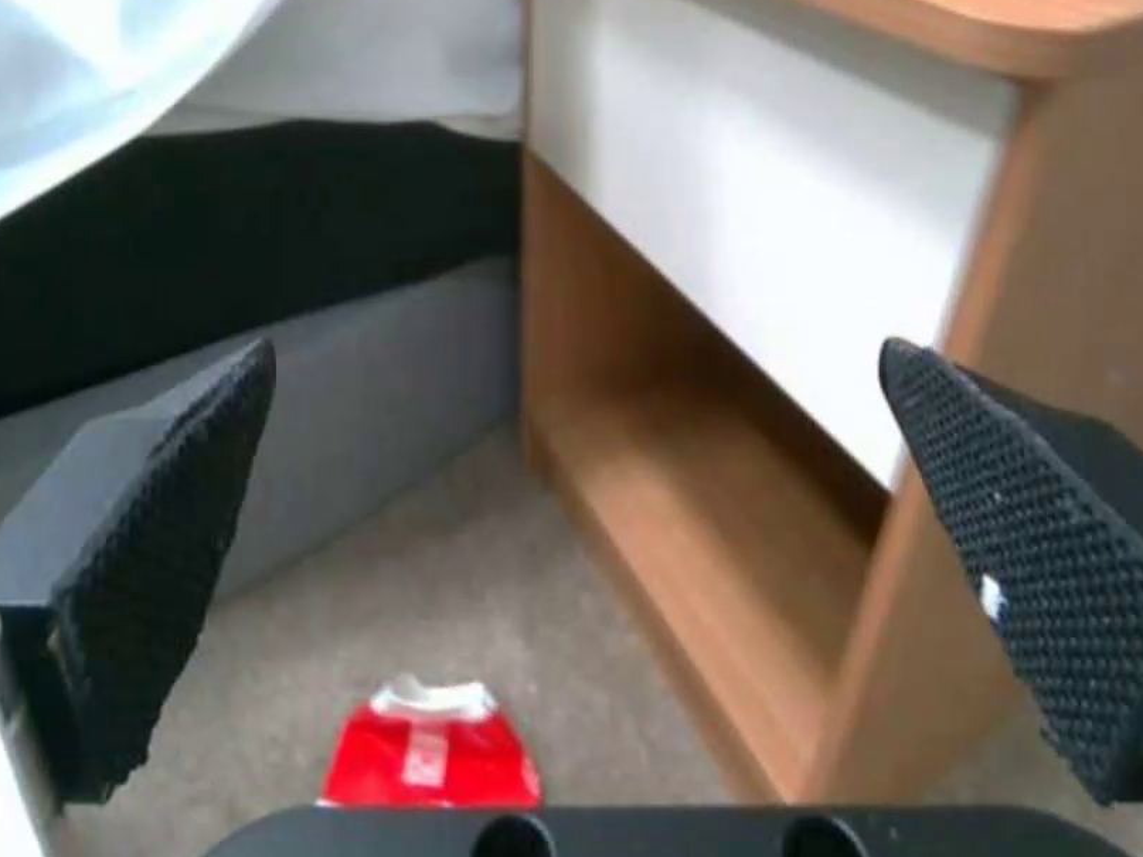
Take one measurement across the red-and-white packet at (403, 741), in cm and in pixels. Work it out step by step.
True size: about 13.9 cm
Opposite edges: (339, 741), (522, 742)
Size in pixels = sqrt((522 - 339)^2 + (742 - 741)^2) = 183 px
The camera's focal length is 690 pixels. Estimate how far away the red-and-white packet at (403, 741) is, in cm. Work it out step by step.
Distance from the camera = focal length * true size / size in pixels = 690 * 13.9 / 183 = 52.4 cm
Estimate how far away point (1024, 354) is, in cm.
30.2
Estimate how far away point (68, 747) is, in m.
0.071
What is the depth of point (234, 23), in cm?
38.0
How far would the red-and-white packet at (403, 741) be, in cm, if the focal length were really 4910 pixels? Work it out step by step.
Distance from the camera = focal length * true size / size in pixels = 4910 * 13.9 / 183 = 372.9 cm
